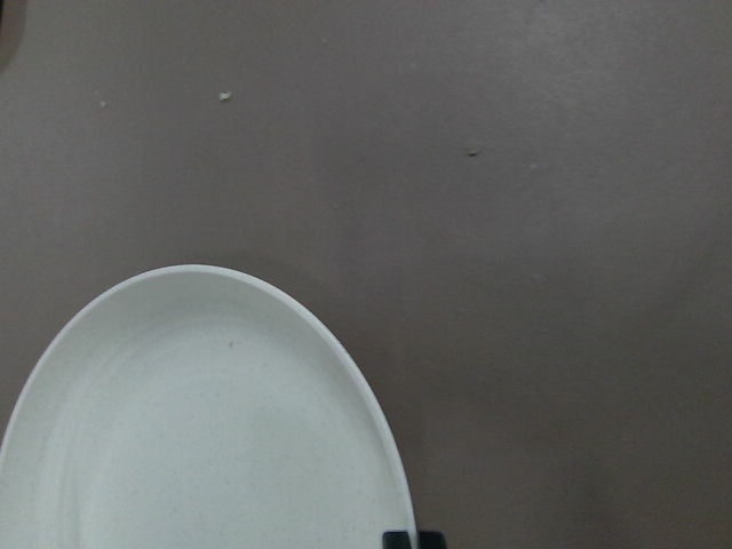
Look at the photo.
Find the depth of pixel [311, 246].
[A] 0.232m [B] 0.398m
A
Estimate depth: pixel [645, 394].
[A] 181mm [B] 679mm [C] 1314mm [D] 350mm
A
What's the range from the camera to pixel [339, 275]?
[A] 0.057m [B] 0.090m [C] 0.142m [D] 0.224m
D
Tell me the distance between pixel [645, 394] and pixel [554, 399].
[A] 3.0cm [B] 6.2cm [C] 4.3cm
A
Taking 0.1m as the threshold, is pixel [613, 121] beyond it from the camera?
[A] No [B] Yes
B
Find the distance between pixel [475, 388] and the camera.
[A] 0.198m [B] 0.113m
A
